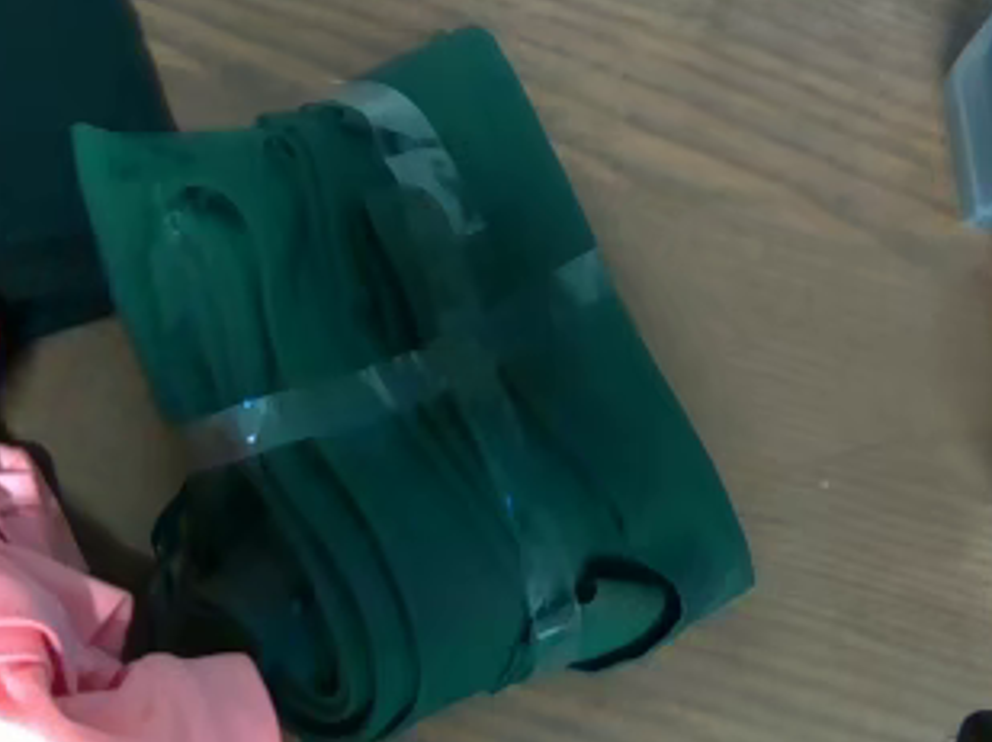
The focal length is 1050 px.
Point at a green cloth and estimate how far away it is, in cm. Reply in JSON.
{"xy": [364, 547], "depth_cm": 23.2}
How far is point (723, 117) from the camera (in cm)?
34.2
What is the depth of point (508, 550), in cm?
24.3
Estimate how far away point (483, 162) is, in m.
0.27
